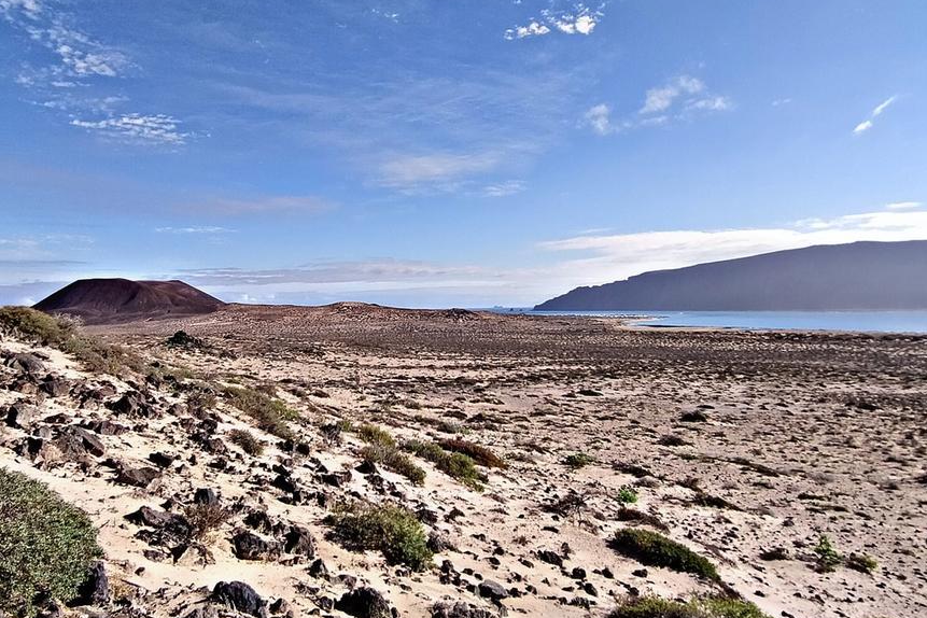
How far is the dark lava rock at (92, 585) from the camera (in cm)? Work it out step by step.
Edge pixels: (96, 561), (96, 604)
Real size ≈ 32.9 cm
Apparent size = 604 - 561 = 43 px
Focal length ≈ 540 px
Distance = focal length × real size / apparent size = 540 × 32.9 / 43 = 413.2 cm
